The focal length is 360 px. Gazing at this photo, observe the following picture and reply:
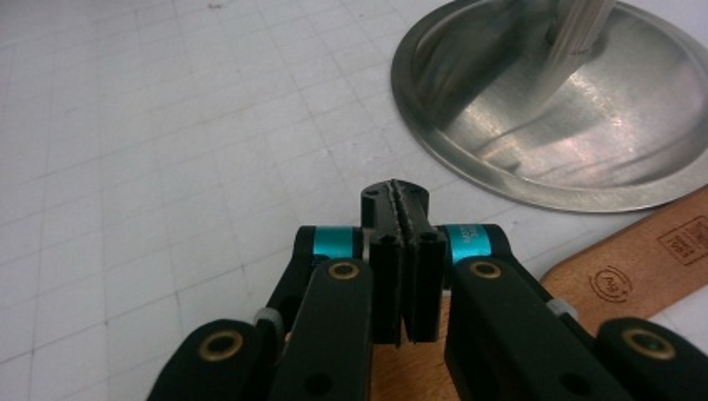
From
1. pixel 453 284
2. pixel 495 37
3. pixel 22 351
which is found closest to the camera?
pixel 453 284

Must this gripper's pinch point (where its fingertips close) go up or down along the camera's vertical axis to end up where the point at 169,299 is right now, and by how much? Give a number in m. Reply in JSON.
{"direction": "down", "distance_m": 0.028}

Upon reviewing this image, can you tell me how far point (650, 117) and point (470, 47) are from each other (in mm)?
83

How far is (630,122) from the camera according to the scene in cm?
14.6

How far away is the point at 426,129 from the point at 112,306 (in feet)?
0.449

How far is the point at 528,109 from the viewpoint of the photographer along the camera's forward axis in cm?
15.5

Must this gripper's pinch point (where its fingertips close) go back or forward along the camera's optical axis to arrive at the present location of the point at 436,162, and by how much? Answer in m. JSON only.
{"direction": "forward", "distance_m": 0.036}

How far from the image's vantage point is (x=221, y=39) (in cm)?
20.6

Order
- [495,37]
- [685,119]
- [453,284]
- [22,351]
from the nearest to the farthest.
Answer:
[453,284] → [22,351] → [685,119] → [495,37]

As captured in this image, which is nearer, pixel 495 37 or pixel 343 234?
pixel 343 234

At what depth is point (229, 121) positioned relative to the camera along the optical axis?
0.170 meters

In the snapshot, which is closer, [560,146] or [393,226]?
[393,226]

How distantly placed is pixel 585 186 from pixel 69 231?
0.201m

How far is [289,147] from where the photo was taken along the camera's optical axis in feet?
0.520

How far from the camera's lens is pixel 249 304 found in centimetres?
12.3

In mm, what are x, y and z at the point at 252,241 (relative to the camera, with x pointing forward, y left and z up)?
(136, 38, -15)

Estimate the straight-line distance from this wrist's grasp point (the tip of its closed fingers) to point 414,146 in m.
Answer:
0.054

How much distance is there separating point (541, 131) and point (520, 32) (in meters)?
0.066

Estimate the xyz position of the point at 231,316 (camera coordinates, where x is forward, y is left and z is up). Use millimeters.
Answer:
(121, 41, -39)

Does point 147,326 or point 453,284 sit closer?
point 453,284

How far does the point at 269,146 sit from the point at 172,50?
9.9 centimetres

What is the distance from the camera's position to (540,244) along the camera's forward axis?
0.414 ft

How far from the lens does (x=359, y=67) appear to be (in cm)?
18.4

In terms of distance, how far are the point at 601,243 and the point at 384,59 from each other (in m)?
0.128

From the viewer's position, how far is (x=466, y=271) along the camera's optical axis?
0.215 ft

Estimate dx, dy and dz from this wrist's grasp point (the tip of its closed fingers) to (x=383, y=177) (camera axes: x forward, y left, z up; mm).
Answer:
(34, -3, 15)

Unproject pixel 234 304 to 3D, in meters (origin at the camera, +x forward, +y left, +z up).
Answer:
(0.123, 0.041, -0.036)
